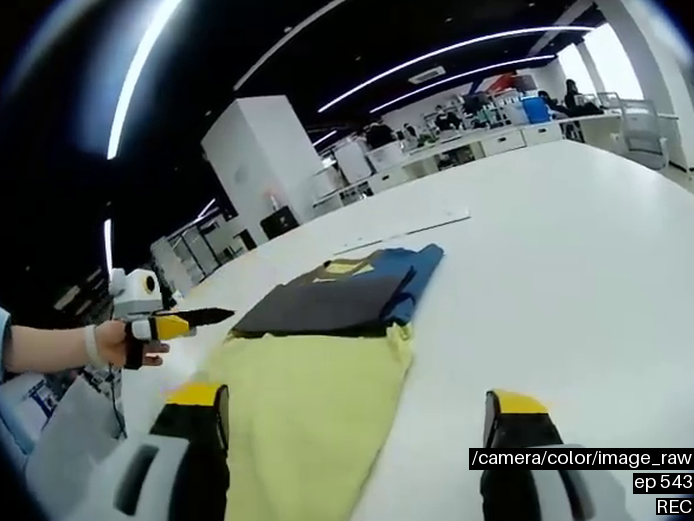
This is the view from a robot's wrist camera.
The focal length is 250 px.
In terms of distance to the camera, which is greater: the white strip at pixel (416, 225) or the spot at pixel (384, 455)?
Looks like the white strip at pixel (416, 225).
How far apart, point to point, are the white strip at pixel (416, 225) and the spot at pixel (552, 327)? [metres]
The distance is about 0.347 metres.
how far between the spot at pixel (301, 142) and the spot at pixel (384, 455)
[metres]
It comes to 3.570 metres.
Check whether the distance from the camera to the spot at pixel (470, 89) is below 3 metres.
No
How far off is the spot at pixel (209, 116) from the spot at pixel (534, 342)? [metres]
Roughly 3.806 metres.
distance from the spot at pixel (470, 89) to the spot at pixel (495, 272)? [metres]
My estimate is 6.817 metres.
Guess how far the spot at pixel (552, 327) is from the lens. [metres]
Approximately 0.128 metres.
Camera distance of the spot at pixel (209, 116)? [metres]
About 2.630 metres.
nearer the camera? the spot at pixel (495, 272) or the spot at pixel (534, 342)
The nearer one is the spot at pixel (534, 342).
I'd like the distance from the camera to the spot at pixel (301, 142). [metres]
It's roughly 3.157 metres from the lens.
